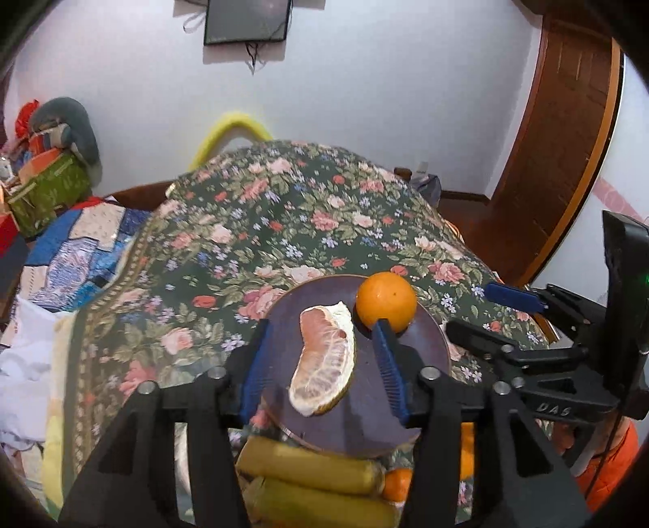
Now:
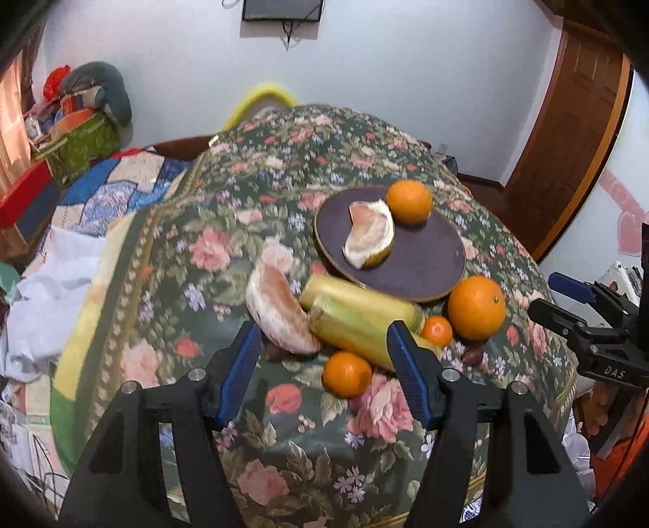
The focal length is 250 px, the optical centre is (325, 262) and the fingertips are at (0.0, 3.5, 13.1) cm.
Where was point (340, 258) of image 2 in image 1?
[284, 402]
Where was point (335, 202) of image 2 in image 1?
[283, 307]
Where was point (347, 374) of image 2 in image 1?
out of view
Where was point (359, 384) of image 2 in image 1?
out of view
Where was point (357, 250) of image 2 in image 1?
[304, 396]
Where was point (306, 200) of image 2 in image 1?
[248, 304]
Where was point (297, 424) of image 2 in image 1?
out of view
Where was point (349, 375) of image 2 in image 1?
out of view
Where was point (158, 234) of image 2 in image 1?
[95, 352]
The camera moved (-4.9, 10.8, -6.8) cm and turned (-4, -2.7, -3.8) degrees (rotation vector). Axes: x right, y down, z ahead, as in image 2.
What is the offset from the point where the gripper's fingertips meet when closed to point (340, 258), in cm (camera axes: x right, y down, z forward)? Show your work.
In image 1: (284, 402)
Lens distortion: too large to triangulate
Depth: about 25.8 cm
Right of the camera = (x - centre x) * depth / focal length = (340 - 325) * 25.8 / 250 = 1.5 cm
Down from the camera = (y - centre y) * depth / focal length = (258 - 262) * 25.8 / 250 = -0.4 cm
Offset = (right, down, depth) - fingertips = (1.5, -0.4, 25.8) - (0.0, 3.5, 13.1) = (1.5, -3.9, 12.7) cm
Would the fingertips close on that exact spot? no
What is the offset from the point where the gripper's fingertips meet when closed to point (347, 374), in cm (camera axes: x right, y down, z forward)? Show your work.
In image 1: out of view, so can't triangulate
Depth: about 16.3 cm
Right of the camera: about 1.6 cm
Down from the camera: about 7.9 cm
Offset = (right, down, depth) - fingertips = (1.6, 7.9, 16.3) - (0.0, 3.5, 13.1) = (1.6, 4.4, 3.2) cm
Would the fingertips close on that exact spot? no
